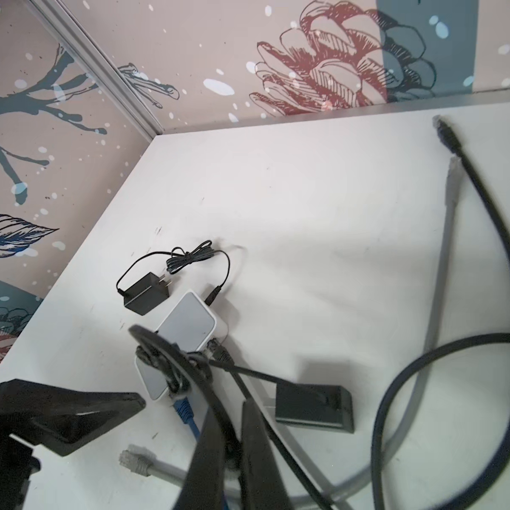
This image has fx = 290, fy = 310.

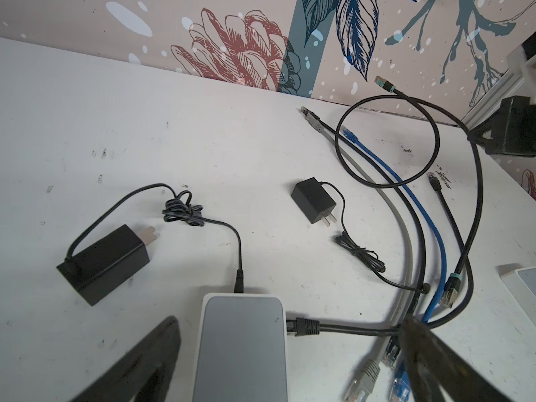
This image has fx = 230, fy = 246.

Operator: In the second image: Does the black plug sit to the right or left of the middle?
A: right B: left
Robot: B: left
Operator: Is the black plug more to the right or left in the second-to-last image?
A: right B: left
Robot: B: left
